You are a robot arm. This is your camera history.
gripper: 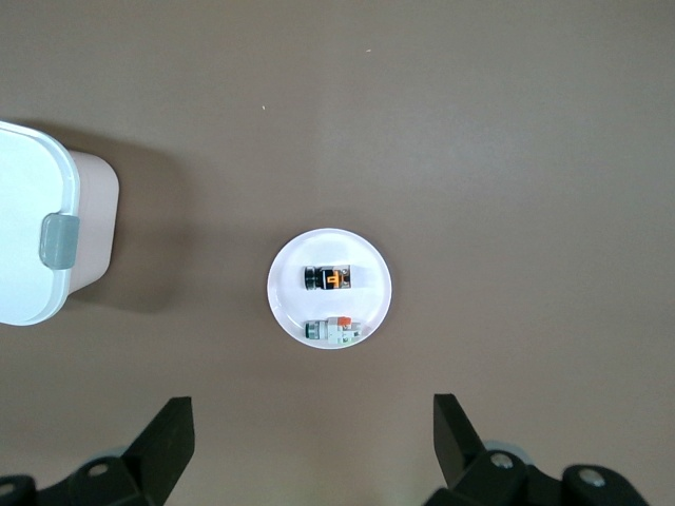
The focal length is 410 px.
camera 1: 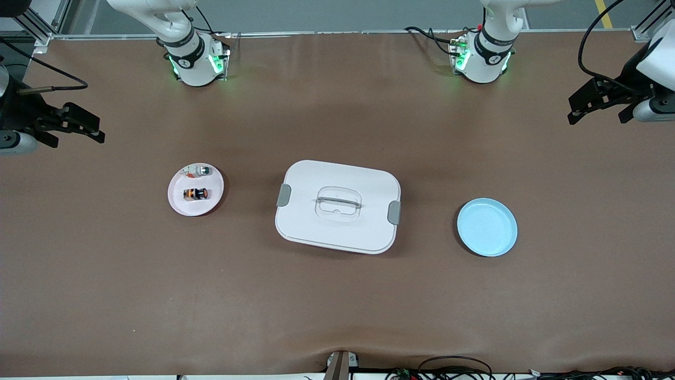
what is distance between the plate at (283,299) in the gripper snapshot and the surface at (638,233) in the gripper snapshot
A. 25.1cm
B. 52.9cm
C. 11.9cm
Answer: B. 52.9cm
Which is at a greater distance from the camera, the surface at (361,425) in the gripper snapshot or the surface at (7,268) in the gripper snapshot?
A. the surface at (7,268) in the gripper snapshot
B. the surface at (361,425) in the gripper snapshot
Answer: B. the surface at (361,425) in the gripper snapshot
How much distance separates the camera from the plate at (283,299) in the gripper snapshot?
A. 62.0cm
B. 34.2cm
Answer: A. 62.0cm
